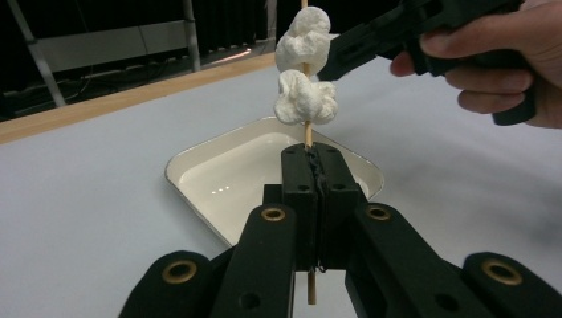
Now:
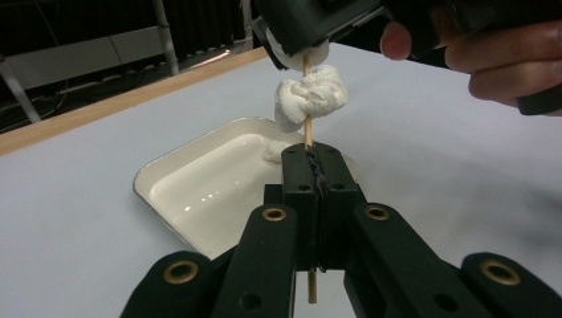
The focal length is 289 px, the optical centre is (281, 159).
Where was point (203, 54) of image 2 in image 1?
[224, 51]
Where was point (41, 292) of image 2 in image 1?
[80, 261]
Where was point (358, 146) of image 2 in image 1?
[381, 153]
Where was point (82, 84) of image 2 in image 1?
[106, 70]
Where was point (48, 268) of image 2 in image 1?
[85, 240]
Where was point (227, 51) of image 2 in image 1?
[248, 49]
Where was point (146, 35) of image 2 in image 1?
[172, 28]
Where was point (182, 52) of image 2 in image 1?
[205, 47]
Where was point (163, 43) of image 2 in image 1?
[188, 37]
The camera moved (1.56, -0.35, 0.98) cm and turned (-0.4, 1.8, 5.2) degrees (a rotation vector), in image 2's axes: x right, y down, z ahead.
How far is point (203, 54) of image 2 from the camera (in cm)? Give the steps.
In image 1: (224, 51)
Lens distortion: small
Without the rotation = (224, 51) rotated by (0.4, -1.8, -5.2) degrees = (205, 54)
Parallax in x = 205 - 203 = 2 px, too small to triangulate
Estimated depth: about 232.3 cm
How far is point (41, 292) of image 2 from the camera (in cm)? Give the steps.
In image 1: (80, 261)
Lens distortion: small
Without the rotation = (80, 261) rotated by (0.4, -1.8, -5.2) degrees = (77, 280)
Parallax in x = 77 - 41 = 36 px
Pixels from centre = 77 - 281 = -204 px
Depth = (focal length * move right - pixels from centre * move ahead) / parallax = (289 * 1.56 - (-204) * 0.98) / 36 = (450.84 - (-199.92)) / 36 = 650.76 / 36 = 18.1 cm
